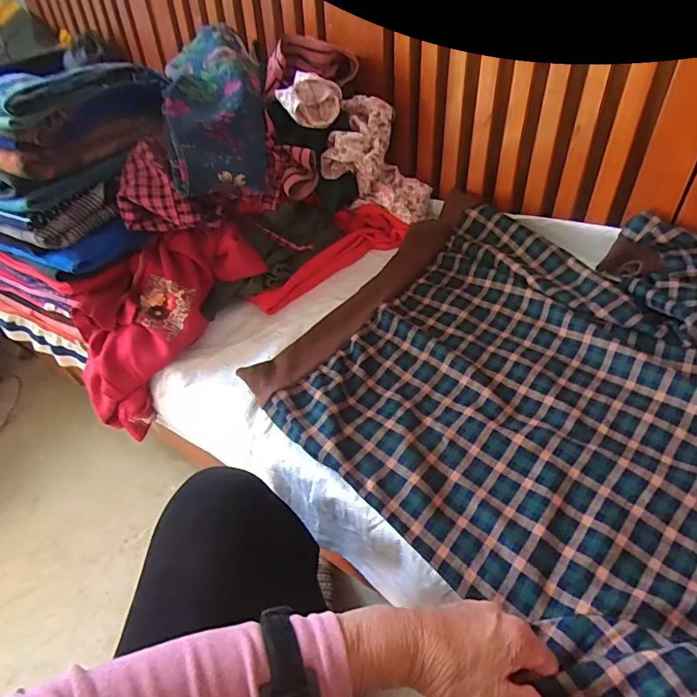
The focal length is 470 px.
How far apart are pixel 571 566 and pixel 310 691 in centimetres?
24.3

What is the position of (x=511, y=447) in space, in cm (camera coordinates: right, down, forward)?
(16.5, 10.0, 47.6)

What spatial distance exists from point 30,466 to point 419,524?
1003 mm

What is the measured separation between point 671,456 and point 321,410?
349 mm

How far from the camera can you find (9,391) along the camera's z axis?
1.097 m

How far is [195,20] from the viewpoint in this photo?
0.860 meters

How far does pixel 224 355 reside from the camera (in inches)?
24.59

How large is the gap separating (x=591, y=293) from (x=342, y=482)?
14.98 inches

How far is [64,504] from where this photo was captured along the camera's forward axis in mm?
962

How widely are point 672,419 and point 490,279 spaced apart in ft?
0.899

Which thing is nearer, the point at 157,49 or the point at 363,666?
the point at 363,666

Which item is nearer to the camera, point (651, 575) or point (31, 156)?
point (651, 575)

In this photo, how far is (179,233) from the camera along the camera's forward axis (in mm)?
644

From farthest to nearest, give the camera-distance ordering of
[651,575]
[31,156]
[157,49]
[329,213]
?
[157,49]
[329,213]
[31,156]
[651,575]

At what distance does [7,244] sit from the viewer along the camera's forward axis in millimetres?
654

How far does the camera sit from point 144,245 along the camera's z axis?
65.7 centimetres

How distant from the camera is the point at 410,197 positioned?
739mm

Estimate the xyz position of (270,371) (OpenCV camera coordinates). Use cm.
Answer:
(-9.4, 2.8, 57.0)

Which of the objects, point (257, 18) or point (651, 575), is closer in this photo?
point (651, 575)

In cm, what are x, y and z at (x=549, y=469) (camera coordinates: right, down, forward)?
(19.5, 11.8, 45.7)

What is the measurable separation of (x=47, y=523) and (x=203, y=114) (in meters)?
0.827

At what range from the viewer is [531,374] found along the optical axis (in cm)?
53.6

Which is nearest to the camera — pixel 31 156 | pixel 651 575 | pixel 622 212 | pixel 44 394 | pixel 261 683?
pixel 261 683
